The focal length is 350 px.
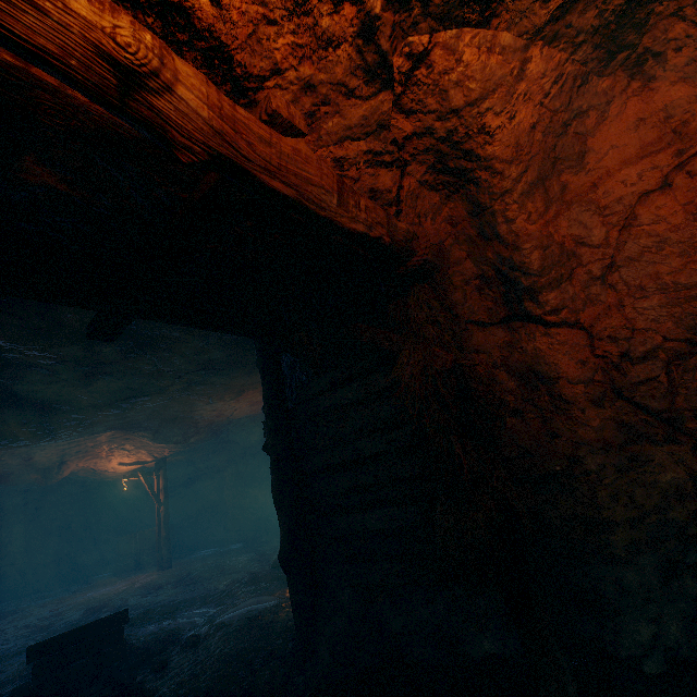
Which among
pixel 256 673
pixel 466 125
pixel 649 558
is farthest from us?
pixel 256 673

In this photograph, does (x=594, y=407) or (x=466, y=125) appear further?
(x=594, y=407)

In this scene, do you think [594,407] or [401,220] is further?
[401,220]

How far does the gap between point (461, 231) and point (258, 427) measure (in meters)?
15.1

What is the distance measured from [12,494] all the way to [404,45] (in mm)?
26090

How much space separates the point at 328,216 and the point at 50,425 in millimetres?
9691

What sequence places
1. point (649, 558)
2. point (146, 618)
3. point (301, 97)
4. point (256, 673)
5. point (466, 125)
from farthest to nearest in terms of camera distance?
point (146, 618), point (256, 673), point (649, 558), point (466, 125), point (301, 97)

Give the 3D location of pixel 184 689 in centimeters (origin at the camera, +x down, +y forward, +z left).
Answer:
(397, 405, 191)

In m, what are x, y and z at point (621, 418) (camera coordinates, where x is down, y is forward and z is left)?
(0.60, 2.96, -2.31)

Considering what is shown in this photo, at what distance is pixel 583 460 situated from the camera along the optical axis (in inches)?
120

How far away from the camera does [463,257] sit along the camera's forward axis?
3.67 m

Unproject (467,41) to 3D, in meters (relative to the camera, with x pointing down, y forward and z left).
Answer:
(-2.10, 2.38, -0.82)

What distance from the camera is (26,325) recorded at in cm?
484

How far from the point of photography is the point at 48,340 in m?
5.27

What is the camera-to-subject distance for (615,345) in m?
3.00

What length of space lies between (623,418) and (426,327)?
182 centimetres

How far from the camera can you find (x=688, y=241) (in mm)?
2705

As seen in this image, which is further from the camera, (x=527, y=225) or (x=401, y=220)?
(x=401, y=220)

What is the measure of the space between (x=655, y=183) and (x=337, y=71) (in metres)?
2.72

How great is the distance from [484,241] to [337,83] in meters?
1.92

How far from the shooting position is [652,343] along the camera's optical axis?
2.88 meters

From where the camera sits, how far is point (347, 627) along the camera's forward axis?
390 centimetres

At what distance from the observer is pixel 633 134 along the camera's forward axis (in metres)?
2.96
